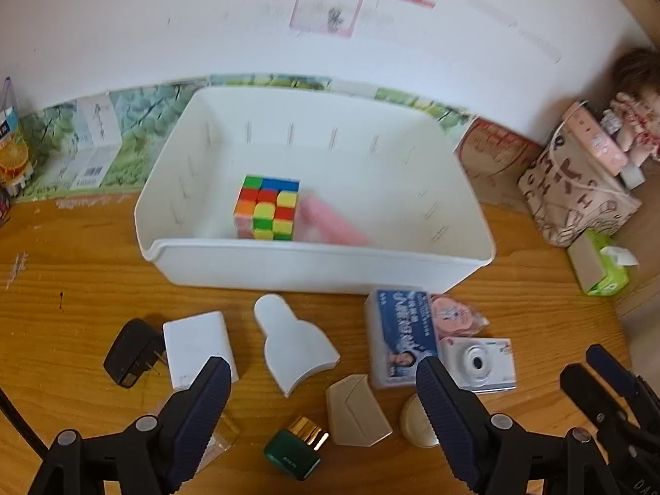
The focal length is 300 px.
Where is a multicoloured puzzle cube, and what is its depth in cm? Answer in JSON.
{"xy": [266, 204], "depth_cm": 26.4}
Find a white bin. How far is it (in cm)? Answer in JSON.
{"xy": [381, 162], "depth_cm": 40.6}
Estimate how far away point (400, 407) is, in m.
0.251
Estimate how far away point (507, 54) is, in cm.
25.9
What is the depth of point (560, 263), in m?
0.389
